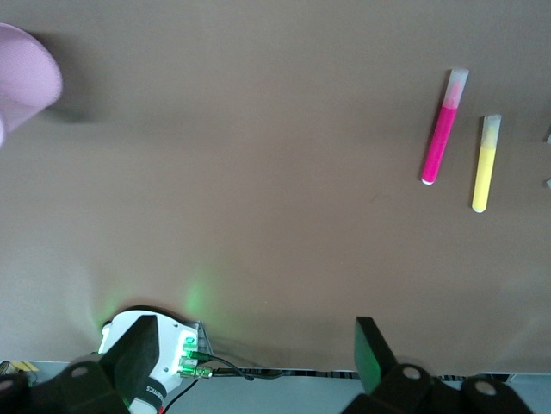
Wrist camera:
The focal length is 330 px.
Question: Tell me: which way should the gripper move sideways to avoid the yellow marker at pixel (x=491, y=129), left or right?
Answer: left

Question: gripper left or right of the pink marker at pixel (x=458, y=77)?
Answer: left

